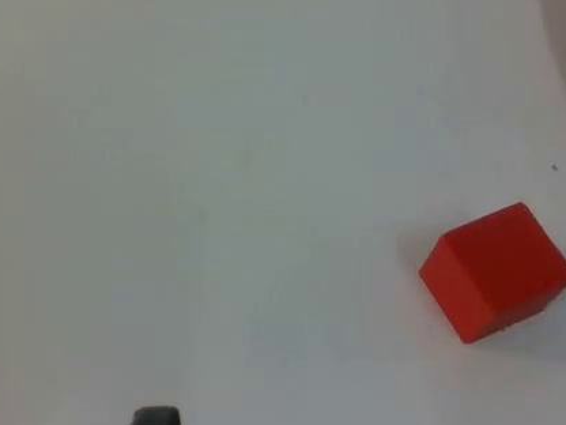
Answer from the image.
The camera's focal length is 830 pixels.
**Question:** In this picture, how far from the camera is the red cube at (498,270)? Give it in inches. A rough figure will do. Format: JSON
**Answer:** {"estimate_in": 16}

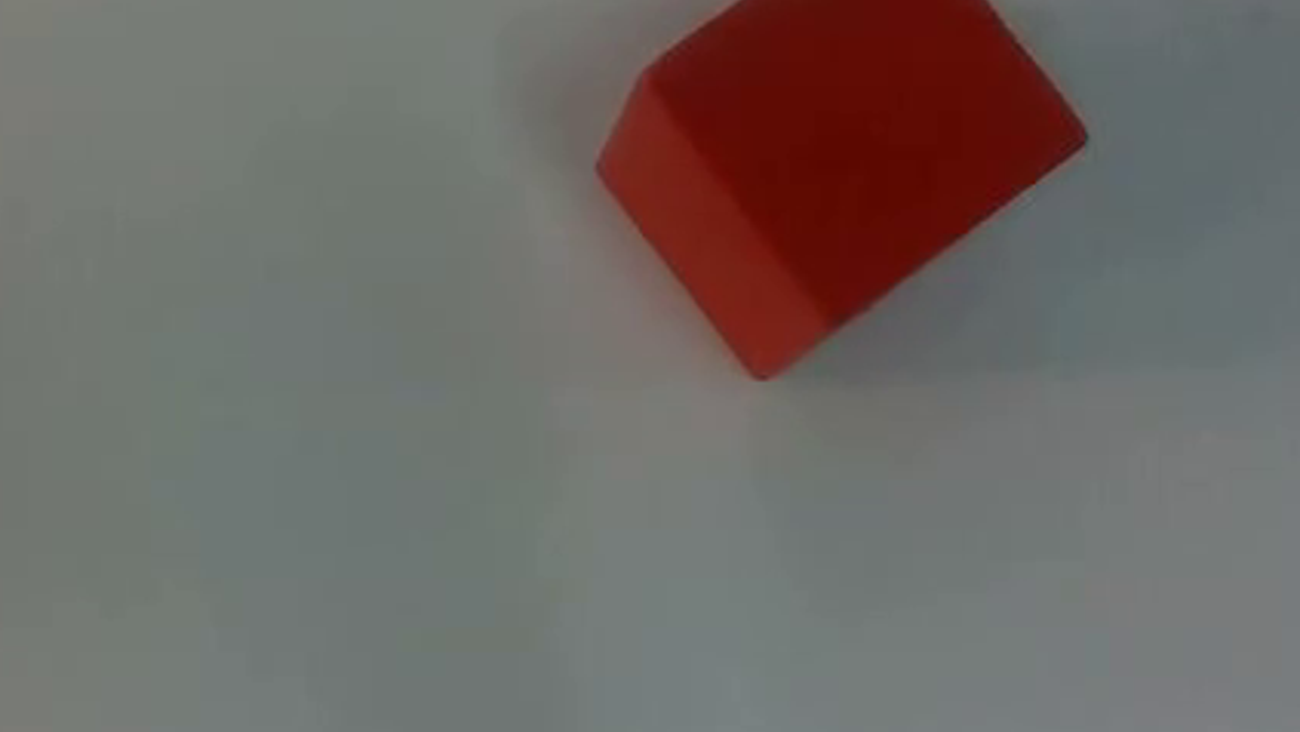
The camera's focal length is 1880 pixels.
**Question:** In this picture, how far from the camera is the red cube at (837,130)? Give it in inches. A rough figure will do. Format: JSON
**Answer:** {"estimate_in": 11}

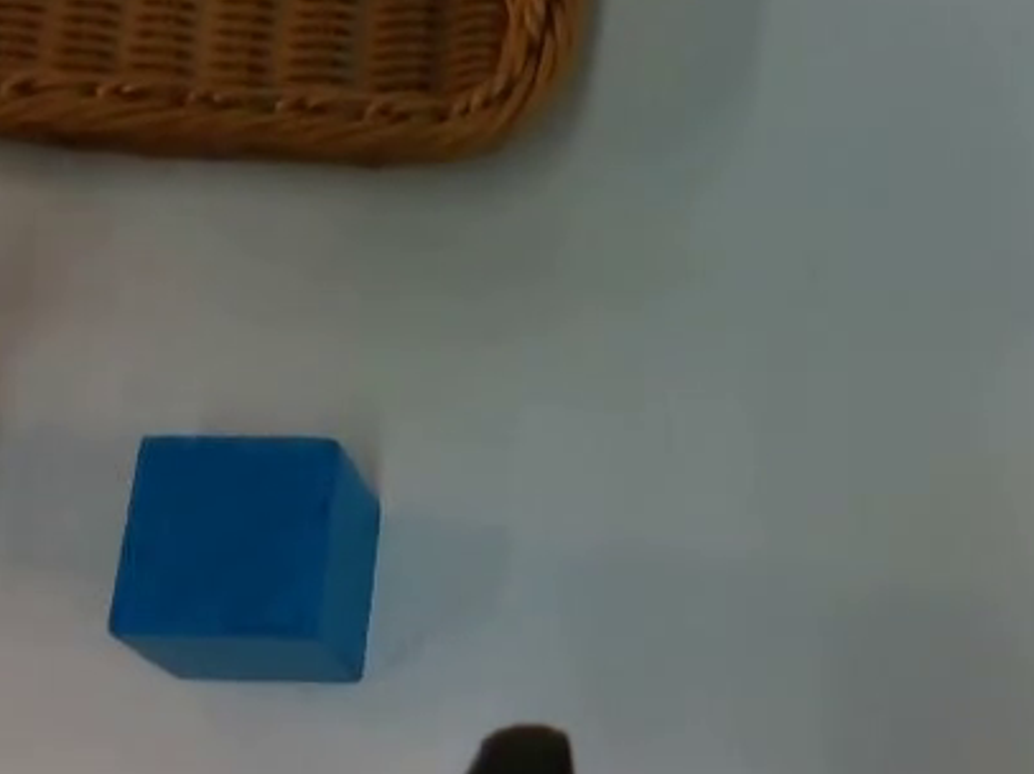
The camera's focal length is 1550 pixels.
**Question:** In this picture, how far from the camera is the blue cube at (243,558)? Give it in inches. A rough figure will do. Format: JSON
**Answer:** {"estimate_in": 14}

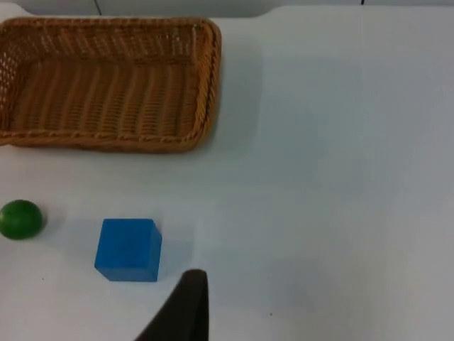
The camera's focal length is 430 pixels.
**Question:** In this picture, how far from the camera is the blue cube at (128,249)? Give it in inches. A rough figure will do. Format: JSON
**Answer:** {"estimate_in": 16}

